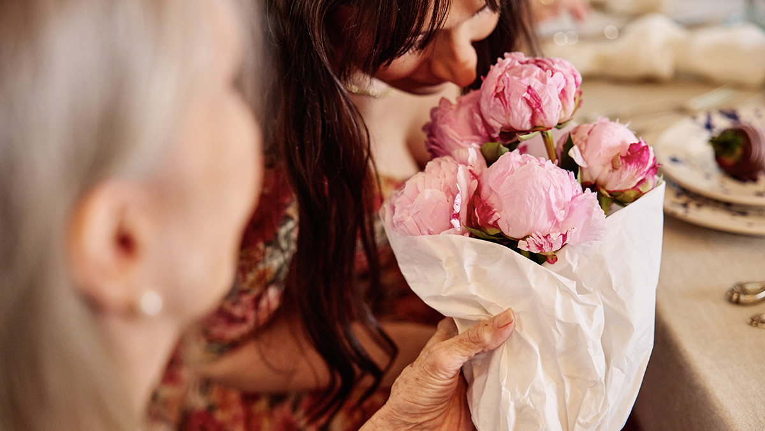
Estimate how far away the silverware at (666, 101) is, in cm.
102.8
